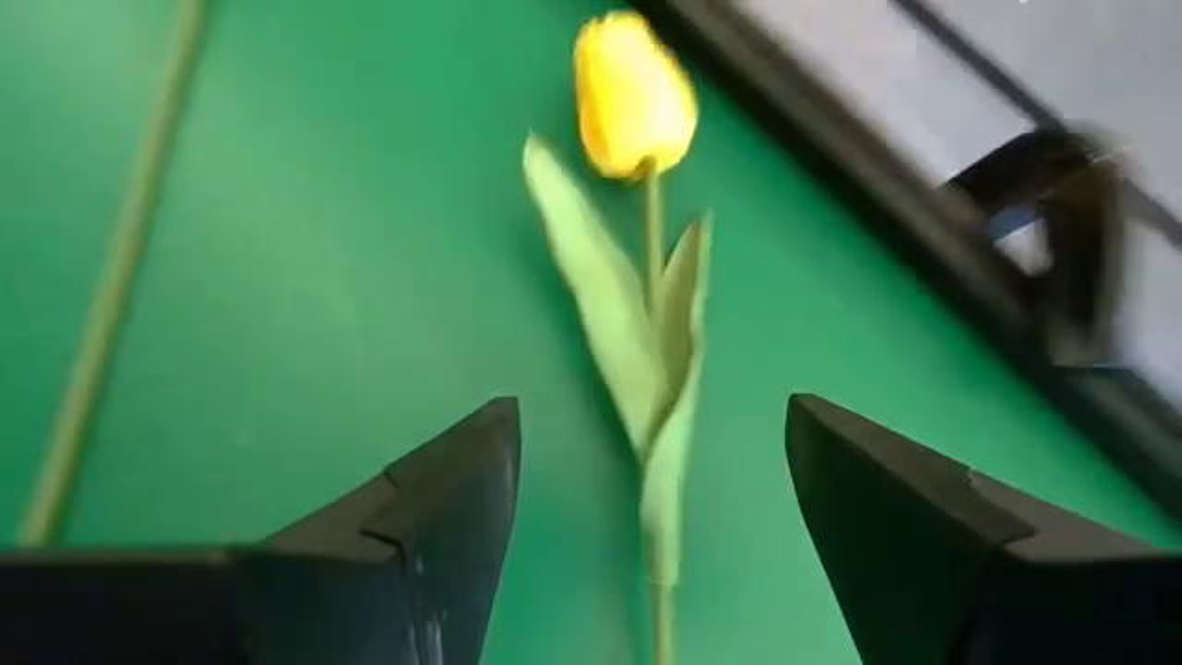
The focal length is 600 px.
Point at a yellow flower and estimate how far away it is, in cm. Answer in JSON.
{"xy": [638, 104], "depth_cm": 16.7}
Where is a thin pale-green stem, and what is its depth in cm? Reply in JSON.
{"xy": [113, 292], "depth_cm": 15.8}
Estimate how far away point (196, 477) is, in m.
0.15
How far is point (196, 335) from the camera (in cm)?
15.9
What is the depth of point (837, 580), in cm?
8.8
